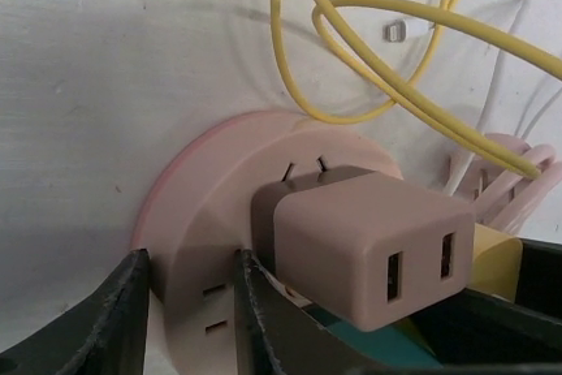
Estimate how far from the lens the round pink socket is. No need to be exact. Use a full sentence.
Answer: The depth of the round pink socket is 14 cm.
